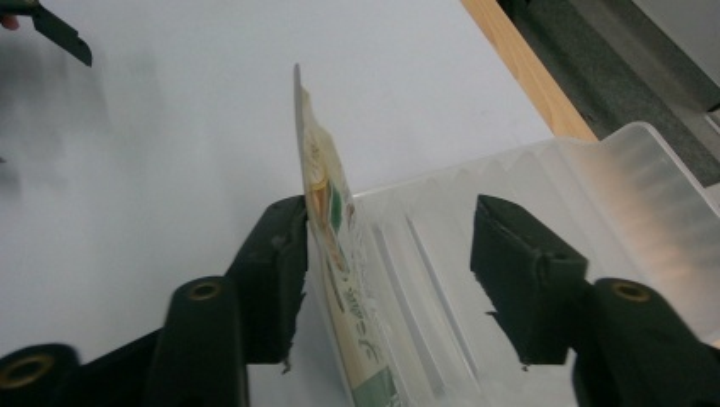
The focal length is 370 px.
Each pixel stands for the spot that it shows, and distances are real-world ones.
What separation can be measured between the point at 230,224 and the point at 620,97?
1.431 m

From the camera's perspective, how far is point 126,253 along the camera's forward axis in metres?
0.259

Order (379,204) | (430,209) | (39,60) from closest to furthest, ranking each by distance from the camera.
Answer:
1. (379,204)
2. (430,209)
3. (39,60)

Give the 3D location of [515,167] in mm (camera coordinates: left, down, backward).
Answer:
(-107, -25, -253)

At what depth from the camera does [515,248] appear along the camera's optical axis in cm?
7.7

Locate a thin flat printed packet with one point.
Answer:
(326, 221)

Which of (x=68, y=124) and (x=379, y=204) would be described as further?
(x=68, y=124)

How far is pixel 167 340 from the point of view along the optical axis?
55 millimetres

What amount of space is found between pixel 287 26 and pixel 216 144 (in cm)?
14.8

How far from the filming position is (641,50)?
1.346 m

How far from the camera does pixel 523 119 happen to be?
345 mm

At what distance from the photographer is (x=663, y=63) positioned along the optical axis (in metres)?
1.326

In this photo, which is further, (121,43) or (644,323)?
(121,43)

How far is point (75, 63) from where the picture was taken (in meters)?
0.319

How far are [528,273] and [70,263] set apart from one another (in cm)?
29.6

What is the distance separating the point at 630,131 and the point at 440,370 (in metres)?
0.201

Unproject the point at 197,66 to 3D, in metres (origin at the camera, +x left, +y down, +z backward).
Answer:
(0.146, -0.123, -0.331)

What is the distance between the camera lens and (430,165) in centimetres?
31.6
